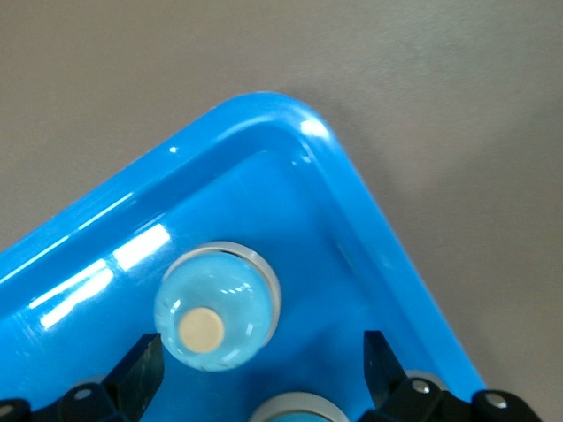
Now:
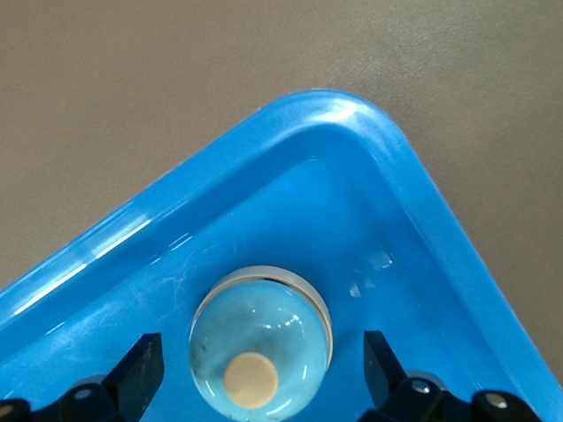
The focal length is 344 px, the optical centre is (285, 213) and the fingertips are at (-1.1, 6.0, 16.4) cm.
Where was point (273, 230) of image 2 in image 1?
[234, 212]
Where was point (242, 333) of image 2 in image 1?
[197, 293]
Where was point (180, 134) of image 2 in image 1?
[154, 127]
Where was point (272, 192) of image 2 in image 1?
[232, 179]
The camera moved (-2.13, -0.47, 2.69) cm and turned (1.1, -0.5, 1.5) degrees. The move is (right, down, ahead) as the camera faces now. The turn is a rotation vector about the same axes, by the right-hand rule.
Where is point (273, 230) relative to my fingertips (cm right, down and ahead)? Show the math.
In image 1: (234, 212)
Lens distortion: small
Corrected for the turn = (234, 212) rotated by (-1.1, 0.5, -1.5) degrees = (237, 220)
Shift in x = 237 - 273 = -36 px
Pixels from centre = 237 - 285 = -48 px
Depth = (focal length · move right - pixels from centre · move ahead) / shift = (344 · (-2.13) - (-48) · 2.69) / (-36) = (-732.72 - (-129.12)) / (-36) = -603.6 / (-36) = 16.8 cm
Right of the camera = (x - centre x) · depth / focal length = (273 - 285) · 16.8 / 344 = -0.6 cm
Down from the camera = (y - centre y) · depth / focal length = (230 - 213) · 16.8 / 344 = 0.8 cm
Offset = (right, down, depth) - fingertips = (-0.6, 0.8, 16.8) - (-1.1, 6.0, 16.4) = (0.5, -5.2, 0.4) cm
Is that point where the fingertips would close? no
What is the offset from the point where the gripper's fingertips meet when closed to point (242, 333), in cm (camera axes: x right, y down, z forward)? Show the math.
In image 1: (197, 293)
Lens distortion: small
Corrected for the turn = (197, 293) rotated by (-1.1, 0.5, -1.5) degrees = (202, 302)
Shift in x = 202 - 242 = -40 px
Pixels from centre = 202 - 285 = -83 px
Depth = (focal length · move right - pixels from centre · move ahead) / shift = (344 · (-2.13) - (-83) · 2.69) / (-40) = (-732.72 - (-223.27)) / (-40) = -509.45 / (-40) = 12.7 cm
Right of the camera = (x - centre x) · depth / focal length = (242 - 285) · 12.7 / 344 = -1.6 cm
Down from the camera = (y - centre y) · depth / focal length = (333 - 213) · 12.7 / 344 = 4.4 cm
Offset = (right, down, depth) - fingertips = (-1.6, 4.4, 12.7) - (-1.1, 6.0, 16.4) = (-0.5, -1.6, -3.7) cm
Is that point where the fingertips would close? no
